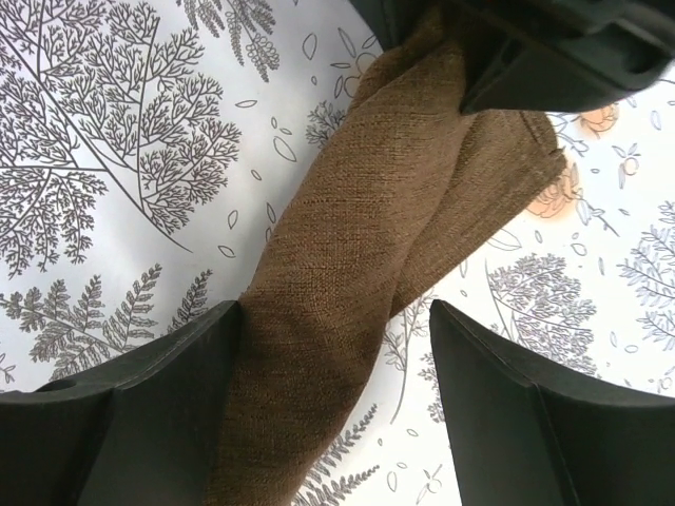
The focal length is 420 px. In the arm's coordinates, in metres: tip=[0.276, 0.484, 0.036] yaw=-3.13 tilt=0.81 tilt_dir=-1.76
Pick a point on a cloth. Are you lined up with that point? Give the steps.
Cloth: at (416, 181)
Spot straight below the gripper: (334, 310)
Gap right in the image ~ 0.024 m
Gap up in the image ~ 0.045 m
Image right, in the arm's axes = (cos(yaw), sin(yaw)) = (cos(-3.13), sin(-3.13)) = (-1.000, -0.012)
Image up, in the arm's axes = (-sin(yaw), cos(yaw)) = (0.012, -1.000)
Move = gap right * image right + gap up * image up = 0.024 * (-1.000, -0.012) + 0.045 * (0.012, -1.000) = (-0.023, -0.045) m
Target = tip + move = (0.276, 0.484) + (-0.023, -0.045) = (0.253, 0.439) m
Length of the move = sqrt((-0.023)**2 + (-0.045)**2) = 0.051 m
Lined up (within 0.02 m)? 0.051 >= 0.02, so no
